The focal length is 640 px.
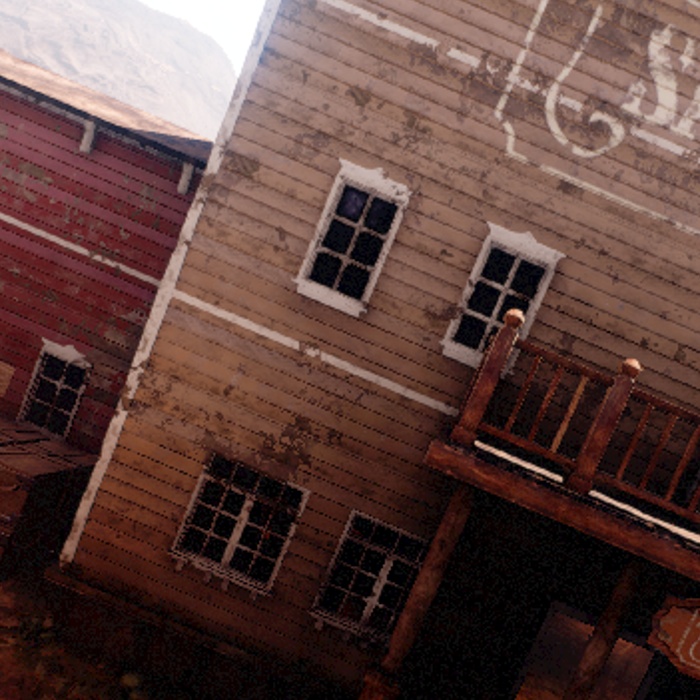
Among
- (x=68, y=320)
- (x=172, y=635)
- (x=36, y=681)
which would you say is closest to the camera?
(x=36, y=681)

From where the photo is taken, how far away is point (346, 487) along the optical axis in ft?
26.8

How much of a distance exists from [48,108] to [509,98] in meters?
8.14

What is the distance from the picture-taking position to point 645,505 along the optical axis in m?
7.54

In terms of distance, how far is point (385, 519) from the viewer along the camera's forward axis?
8.07 metres

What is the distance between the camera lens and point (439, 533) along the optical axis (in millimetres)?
5327

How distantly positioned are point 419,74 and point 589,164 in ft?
7.69

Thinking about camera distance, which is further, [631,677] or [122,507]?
[631,677]

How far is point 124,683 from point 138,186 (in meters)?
8.06

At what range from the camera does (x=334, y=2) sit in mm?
8678

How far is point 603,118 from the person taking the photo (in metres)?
8.04

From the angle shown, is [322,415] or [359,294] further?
[359,294]

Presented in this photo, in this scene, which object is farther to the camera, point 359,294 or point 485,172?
point 359,294

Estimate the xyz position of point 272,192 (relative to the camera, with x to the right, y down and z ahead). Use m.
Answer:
(-0.91, -1.88, 8.65)

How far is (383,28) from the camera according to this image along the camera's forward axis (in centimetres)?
857

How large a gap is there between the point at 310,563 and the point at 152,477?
2.36 meters

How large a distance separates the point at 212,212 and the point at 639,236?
5338 millimetres

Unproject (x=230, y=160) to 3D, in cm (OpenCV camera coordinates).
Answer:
(-142, -226, 875)

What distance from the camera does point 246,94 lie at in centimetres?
876

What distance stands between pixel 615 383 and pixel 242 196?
5574 mm

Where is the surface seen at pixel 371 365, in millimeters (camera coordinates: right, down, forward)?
(316, 256, 8266)

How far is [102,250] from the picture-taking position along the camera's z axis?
12.1 meters

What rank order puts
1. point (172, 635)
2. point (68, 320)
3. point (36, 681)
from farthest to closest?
point (68, 320)
point (172, 635)
point (36, 681)
